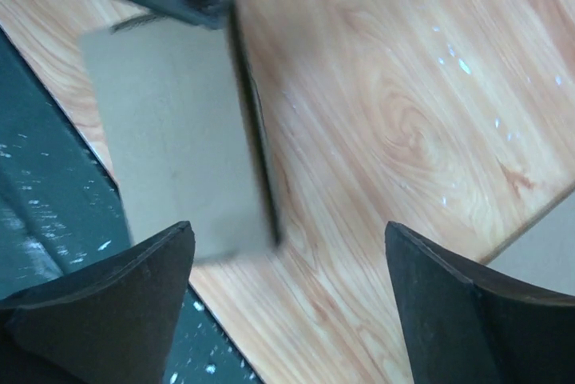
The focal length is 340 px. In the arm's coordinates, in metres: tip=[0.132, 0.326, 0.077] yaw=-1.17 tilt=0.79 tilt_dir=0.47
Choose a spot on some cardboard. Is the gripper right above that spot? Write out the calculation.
Cardboard: at (179, 106)
Where the gripper would land: (288, 210)
Error right in the picture ≈ -0.053 m
Error up in the picture ≈ 0.059 m
Picture right, in the arm's axes = (cos(yaw), sin(yaw)) = (cos(-1.17), sin(-1.17)) = (0.390, -0.921)
Picture up, in the arm's axes = (-sin(yaw), cos(yaw)) = (0.921, 0.390)
Move = error right × picture right + error up × picture up = -0.053 × (0.390, -0.921) + 0.059 × (0.921, 0.390) = (0.034, 0.072) m
New position = tip + move = (0.132, 0.326) + (0.034, 0.072) = (0.166, 0.398) m
Length of the move = √(0.034² + 0.072²) = 0.080 m
Lined up (within 0.02 m)? 0.080 ≥ 0.02, so no
